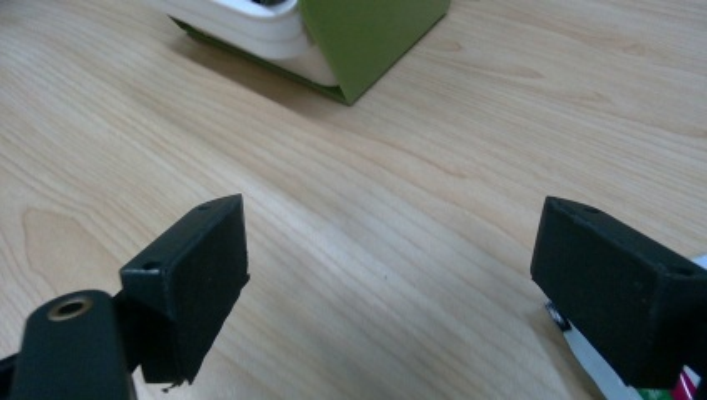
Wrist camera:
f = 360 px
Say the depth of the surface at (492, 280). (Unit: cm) About 13.5 cm.
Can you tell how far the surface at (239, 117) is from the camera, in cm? About 19.0 cm.
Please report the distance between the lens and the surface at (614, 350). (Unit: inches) About 2.8 in.
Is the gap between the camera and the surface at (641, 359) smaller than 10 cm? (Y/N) Y.
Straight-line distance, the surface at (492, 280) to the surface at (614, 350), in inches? About 2.5 in.
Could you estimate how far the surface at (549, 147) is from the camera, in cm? About 17.3 cm.
